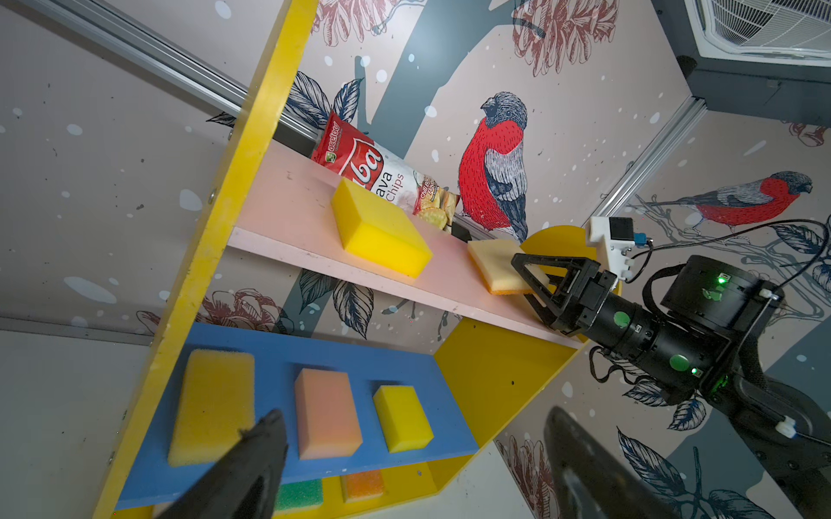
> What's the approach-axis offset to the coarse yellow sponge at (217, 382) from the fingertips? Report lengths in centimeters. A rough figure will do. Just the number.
18
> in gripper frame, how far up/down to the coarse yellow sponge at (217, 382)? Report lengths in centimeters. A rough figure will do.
down by 18
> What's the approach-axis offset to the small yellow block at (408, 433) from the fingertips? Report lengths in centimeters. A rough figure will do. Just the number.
21
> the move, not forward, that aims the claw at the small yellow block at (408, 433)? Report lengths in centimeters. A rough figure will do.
left by 0, down by 32
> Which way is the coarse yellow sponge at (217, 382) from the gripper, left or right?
left
